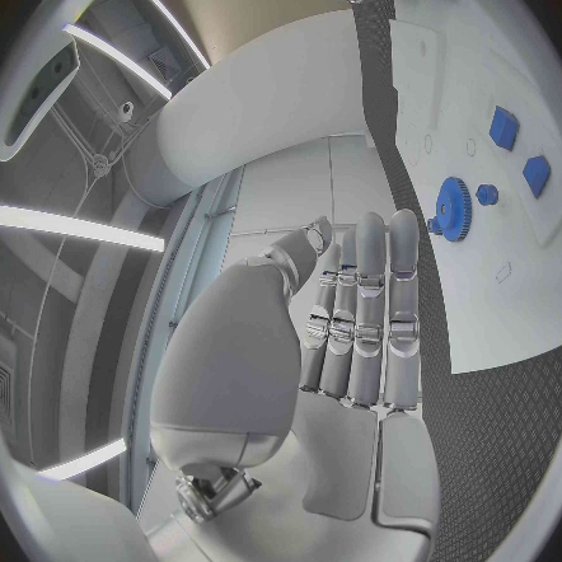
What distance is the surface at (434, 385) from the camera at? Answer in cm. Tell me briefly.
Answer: The range from the camera to the surface at (434, 385) is 20.1cm.
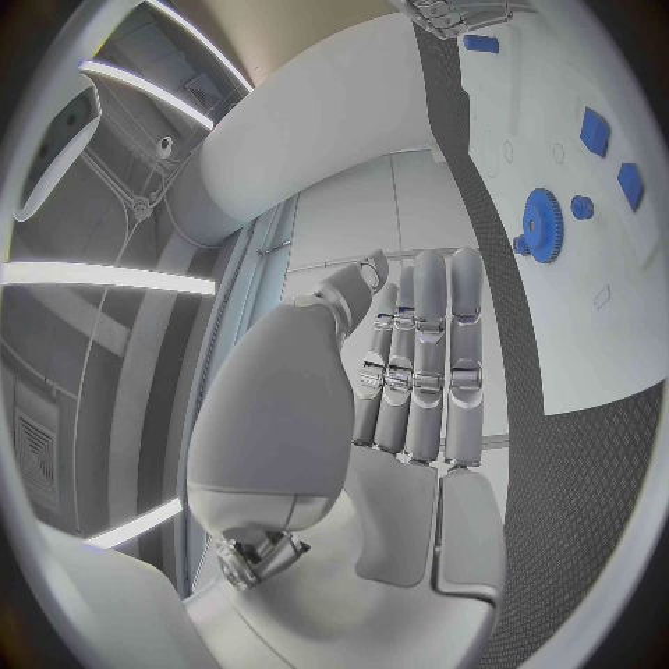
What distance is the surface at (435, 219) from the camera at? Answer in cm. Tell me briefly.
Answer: The range from the camera to the surface at (435, 219) is 103.1cm.
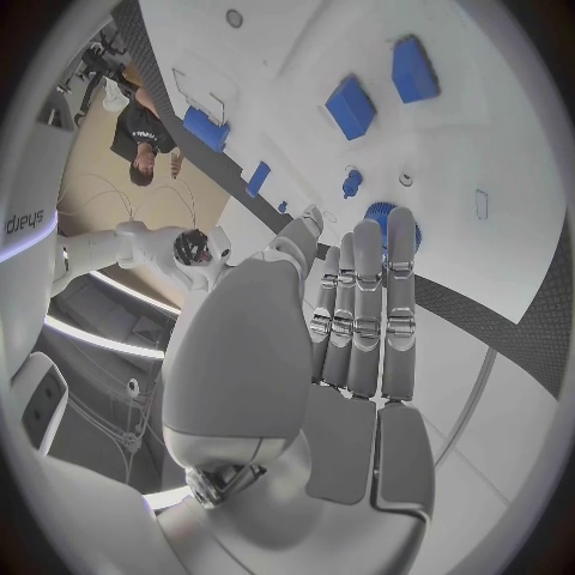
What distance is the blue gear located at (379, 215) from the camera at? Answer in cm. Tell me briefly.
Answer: The range from the camera to the blue gear located at (379, 215) is 12.4cm.
